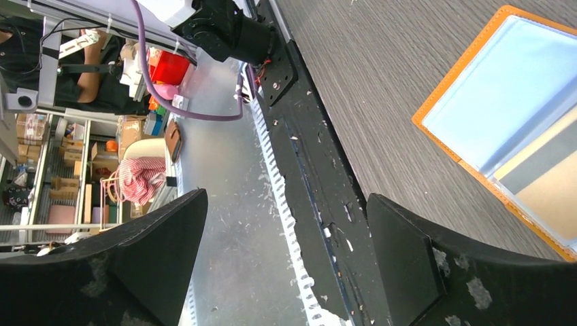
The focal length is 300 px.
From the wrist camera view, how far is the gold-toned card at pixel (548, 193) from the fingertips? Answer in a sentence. I estimate 6.4 inches.
